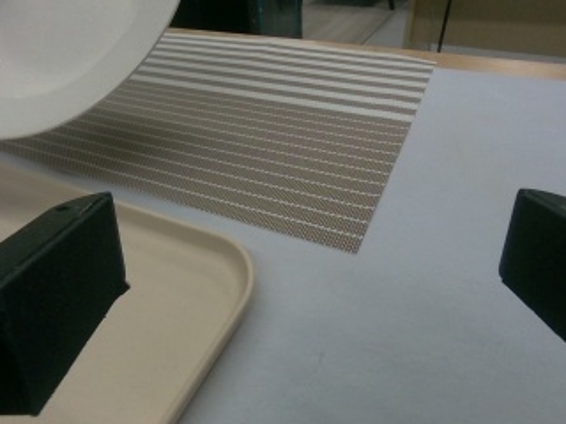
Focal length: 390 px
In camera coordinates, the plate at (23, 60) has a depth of 10.1 inches.
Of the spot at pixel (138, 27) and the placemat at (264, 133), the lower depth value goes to the spot at pixel (138, 27).
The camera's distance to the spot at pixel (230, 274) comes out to 7.8 inches.
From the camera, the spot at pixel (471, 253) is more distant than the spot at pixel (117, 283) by 4.6 inches.
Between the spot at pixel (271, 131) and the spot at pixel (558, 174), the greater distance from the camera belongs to the spot at pixel (271, 131).
